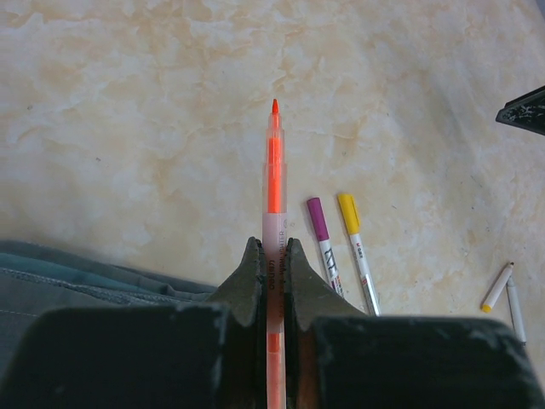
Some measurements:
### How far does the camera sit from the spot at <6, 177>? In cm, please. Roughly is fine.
23 cm

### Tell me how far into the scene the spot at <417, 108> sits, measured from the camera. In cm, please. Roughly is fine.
41 cm

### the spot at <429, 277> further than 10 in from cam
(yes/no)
yes

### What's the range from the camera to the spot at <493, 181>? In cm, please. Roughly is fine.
45 cm

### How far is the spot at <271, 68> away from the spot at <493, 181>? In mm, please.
339 mm

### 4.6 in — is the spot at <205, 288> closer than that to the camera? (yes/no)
no

